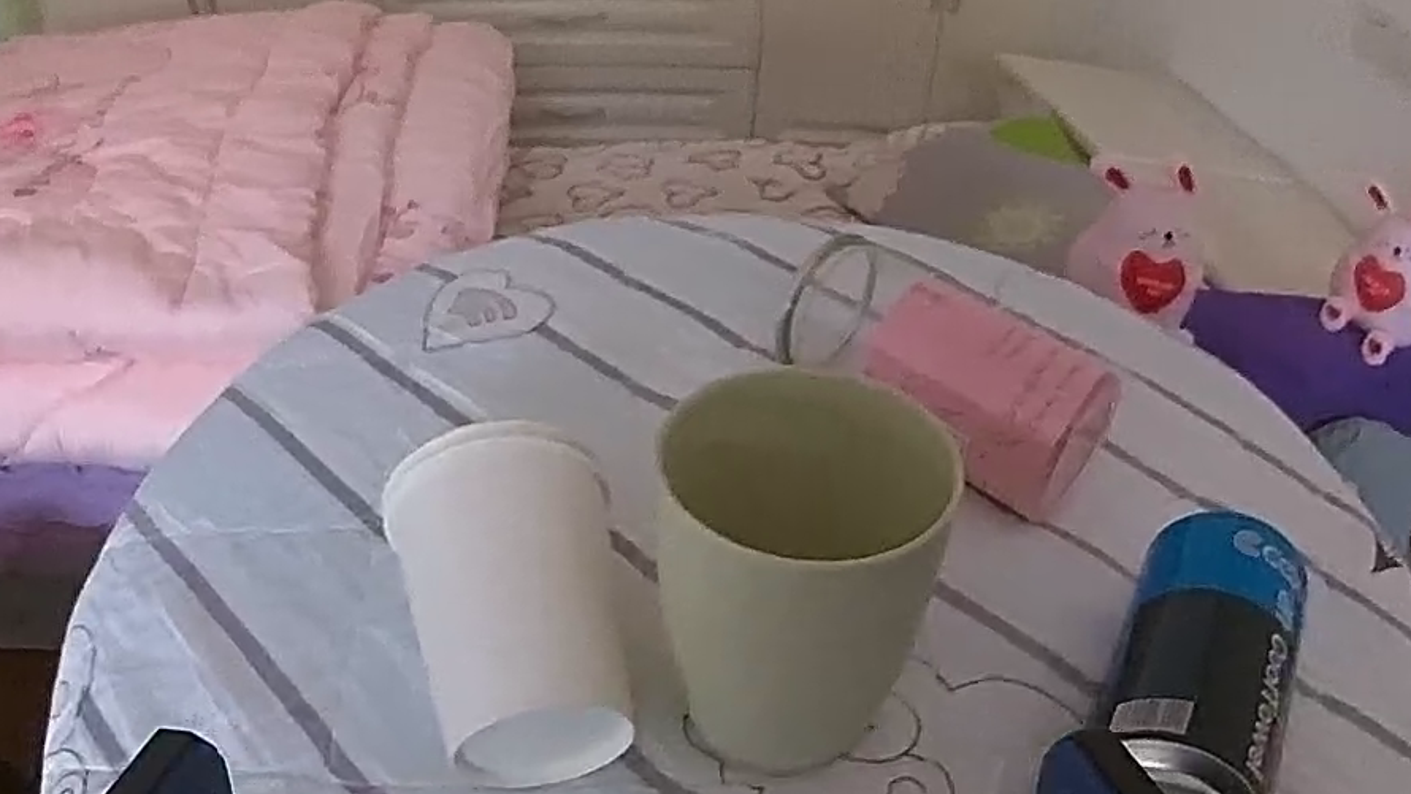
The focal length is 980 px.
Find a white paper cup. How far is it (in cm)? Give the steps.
Position in the image: (493, 519)
Endpoints: (475, 425), (564, 780)
Size in pixels = sqrt((564 - 475)^2 + (780 - 425)^2) = 366 px
Actual size ≈ 10.8 cm
Depth = focal length * actual size / size in pixels = 980 * 10.8 / 366 = 28.9 cm
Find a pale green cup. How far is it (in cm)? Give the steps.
Position in the image: (810, 496)
Endpoints: (807, 769), (812, 372)
Size in pixels = sqrt((812 - 807)^2 + (769 - 372)^2) = 397 px
Actual size ≈ 11.5 cm
Depth = focal length * actual size / size in pixels = 980 * 11.5 / 397 = 28.4 cm
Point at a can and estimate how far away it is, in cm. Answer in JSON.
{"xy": [1199, 698], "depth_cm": 22.8}
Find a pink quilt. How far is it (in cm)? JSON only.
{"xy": [97, 225], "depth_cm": 85.4}
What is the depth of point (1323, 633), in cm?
31.4
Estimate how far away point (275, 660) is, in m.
0.304
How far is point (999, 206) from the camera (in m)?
1.199
